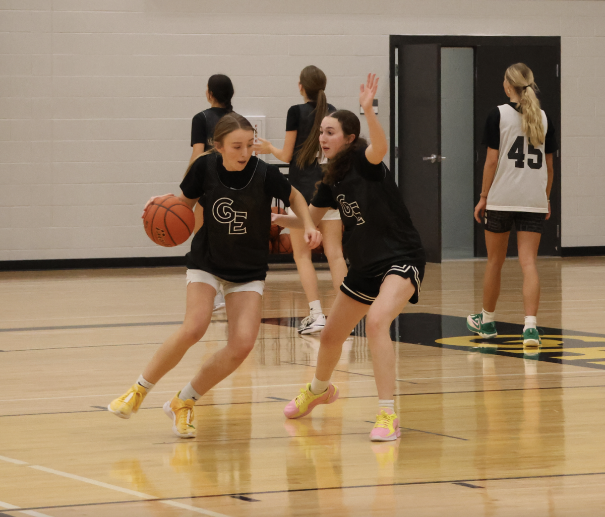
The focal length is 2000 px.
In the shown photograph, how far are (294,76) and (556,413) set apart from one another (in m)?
15.2

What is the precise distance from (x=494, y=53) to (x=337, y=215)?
1196cm

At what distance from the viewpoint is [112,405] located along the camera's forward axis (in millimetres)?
7523

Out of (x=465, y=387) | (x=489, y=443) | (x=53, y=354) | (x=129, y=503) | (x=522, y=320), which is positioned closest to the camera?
(x=129, y=503)

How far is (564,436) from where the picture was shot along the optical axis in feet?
23.6

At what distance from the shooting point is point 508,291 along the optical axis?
17.1 metres

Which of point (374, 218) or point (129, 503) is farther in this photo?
point (374, 218)

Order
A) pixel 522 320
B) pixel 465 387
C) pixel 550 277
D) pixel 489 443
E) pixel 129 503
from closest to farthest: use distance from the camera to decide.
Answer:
pixel 129 503, pixel 489 443, pixel 465 387, pixel 522 320, pixel 550 277

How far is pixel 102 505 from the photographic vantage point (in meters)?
5.63

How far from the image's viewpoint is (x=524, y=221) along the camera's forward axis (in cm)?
1179

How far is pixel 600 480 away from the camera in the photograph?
6.04 metres

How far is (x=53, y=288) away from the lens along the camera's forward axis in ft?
60.2

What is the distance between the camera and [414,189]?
23641 millimetres

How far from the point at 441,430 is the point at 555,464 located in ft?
3.47

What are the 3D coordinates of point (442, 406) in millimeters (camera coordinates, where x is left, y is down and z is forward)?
(-581, 614, 8305)

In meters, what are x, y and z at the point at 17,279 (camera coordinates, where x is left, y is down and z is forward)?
(2.85, 0.21, 20.03)

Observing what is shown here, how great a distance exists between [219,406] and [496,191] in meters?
3.86

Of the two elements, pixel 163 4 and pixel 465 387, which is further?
pixel 163 4

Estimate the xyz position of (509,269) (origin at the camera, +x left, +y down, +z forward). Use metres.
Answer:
(-2.18, 0.12, 21.09)

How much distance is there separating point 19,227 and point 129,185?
1.37 metres

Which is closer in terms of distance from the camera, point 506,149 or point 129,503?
point 129,503

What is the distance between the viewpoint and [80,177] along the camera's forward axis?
72.2 ft

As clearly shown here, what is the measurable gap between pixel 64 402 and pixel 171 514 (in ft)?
10.8
